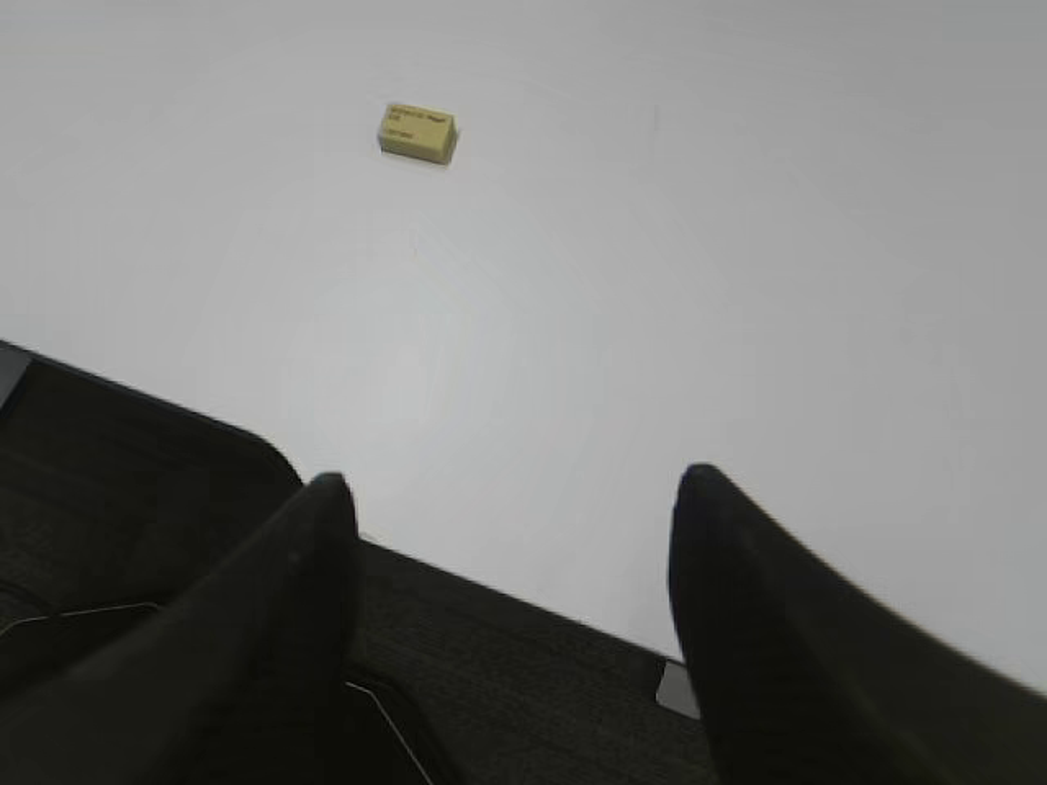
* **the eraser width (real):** 23 millimetres
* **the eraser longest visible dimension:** 34 millimetres
